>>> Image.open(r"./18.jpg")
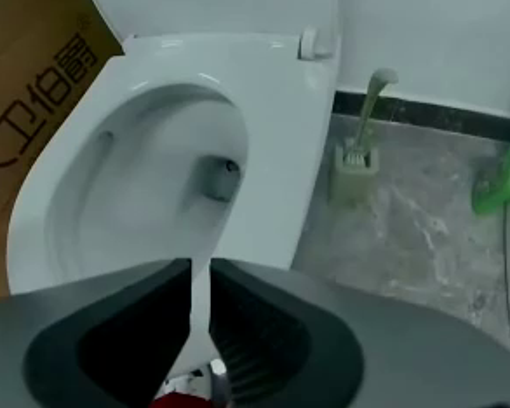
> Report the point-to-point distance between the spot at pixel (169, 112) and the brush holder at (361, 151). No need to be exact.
41 cm.
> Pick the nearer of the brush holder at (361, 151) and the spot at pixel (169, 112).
The spot at pixel (169, 112).
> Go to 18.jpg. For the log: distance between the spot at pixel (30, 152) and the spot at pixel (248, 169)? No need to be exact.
40 cm.
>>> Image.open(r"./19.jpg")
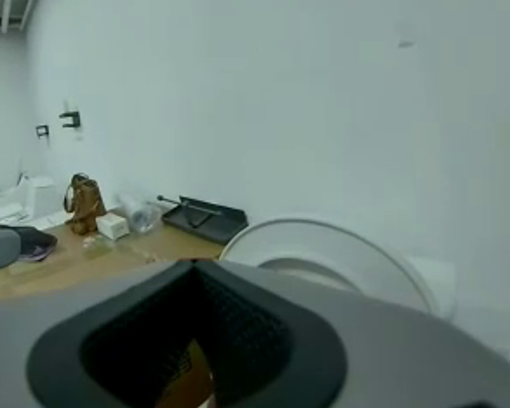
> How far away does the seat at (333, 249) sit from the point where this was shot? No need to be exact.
34 cm.
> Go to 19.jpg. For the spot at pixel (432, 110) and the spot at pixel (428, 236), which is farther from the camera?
The spot at pixel (428, 236).
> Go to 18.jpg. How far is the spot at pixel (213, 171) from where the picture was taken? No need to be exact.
52 cm.
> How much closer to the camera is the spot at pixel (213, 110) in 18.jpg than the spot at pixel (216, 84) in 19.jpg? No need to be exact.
21 cm.
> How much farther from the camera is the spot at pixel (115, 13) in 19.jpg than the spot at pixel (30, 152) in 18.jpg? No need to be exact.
43 cm.
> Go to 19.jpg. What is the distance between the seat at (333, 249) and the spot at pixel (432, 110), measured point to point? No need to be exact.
28 cm.
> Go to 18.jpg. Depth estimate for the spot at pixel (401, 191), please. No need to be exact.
63 cm.
